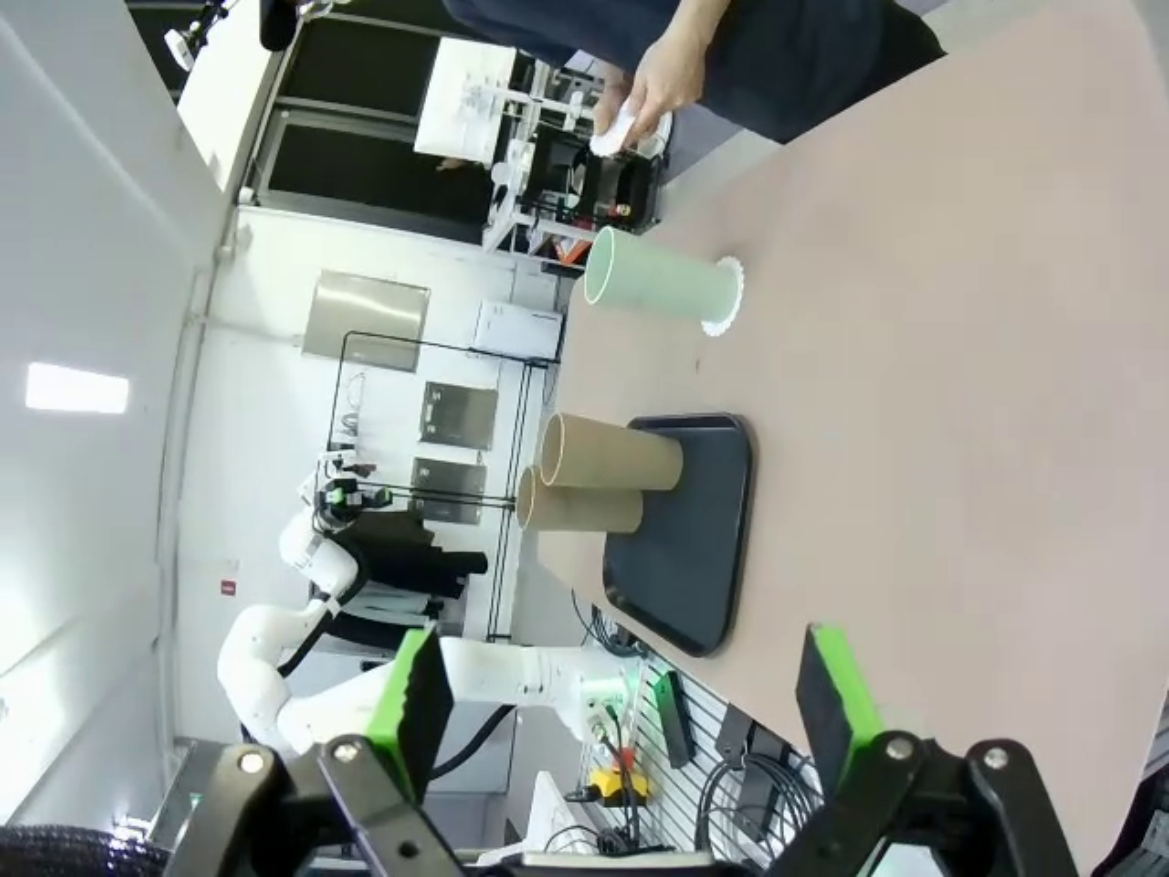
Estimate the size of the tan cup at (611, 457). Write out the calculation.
Physical size ≈ 16.9 cm
Edge pixels: (542, 448), (679, 467)
Apparent size = √((679 - 542)² + (467 - 448)²) = 138 px
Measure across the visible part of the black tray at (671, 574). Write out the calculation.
Physical size ≈ 26.5 cm
Edge pixels: (662, 634), (695, 415)
Apparent size = √((695 - 662)² + (634 - 415)²) = 221 px
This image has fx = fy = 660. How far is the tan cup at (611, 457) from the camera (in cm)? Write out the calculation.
Depth = focal length · physical size / apparent size = 660 · 16.9 / 138 = 80.8 cm
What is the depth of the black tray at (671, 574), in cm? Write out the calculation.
Depth = focal length · physical size / apparent size = 660 · 26.5 / 221 = 79.1 cm
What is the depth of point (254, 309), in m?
4.116
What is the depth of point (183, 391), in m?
3.794
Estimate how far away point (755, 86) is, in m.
0.768
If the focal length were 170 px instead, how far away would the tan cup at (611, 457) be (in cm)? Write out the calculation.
Depth = focal length · physical size / apparent size = 170 · 16.9 / 138 = 20.8 cm
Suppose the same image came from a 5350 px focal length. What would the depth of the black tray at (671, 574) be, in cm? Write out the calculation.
Depth = focal length · physical size / apparent size = 5350 · 26.5 / 221 = 641.5 cm
